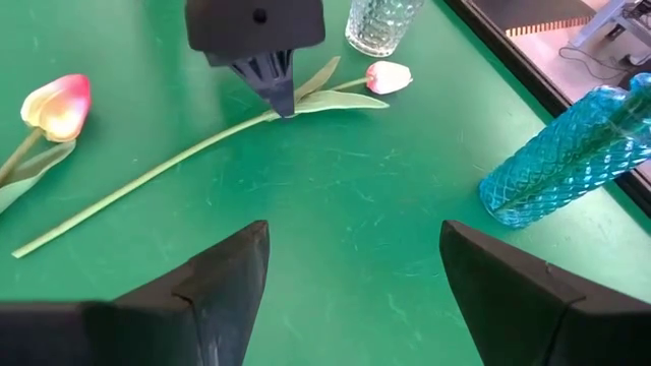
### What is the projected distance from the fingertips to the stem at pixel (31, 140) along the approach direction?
About 0.100 meters.

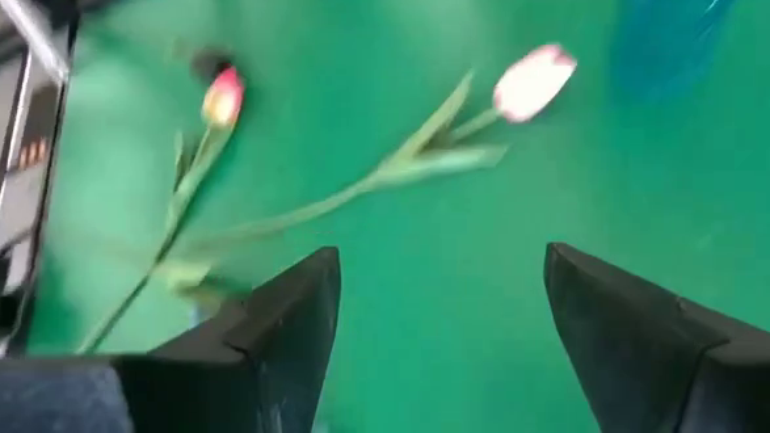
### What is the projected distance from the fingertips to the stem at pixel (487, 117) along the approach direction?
About 0.216 meters.

